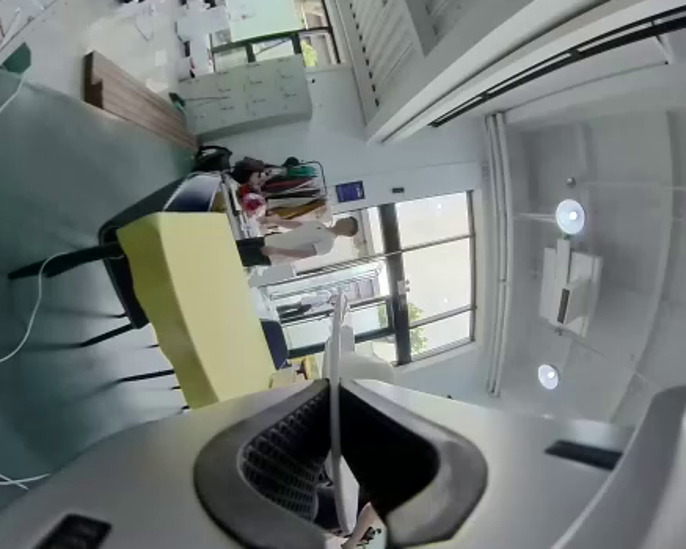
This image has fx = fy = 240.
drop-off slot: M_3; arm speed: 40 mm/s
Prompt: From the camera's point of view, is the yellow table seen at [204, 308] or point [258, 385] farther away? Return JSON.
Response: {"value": "point [258, 385]"}

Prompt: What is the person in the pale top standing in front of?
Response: A large window

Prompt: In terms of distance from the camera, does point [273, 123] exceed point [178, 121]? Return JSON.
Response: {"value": true}

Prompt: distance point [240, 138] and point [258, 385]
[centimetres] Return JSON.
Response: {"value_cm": 354}

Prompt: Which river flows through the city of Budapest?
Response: The Danube flows through Budapest.

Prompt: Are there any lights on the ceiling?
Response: Yes, there are round lights on the ceiling.

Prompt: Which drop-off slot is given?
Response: M_3

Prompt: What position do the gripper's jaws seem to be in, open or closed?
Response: I can't tell for sure

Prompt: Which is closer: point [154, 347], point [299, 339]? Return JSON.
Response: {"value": "point [154, 347]"}

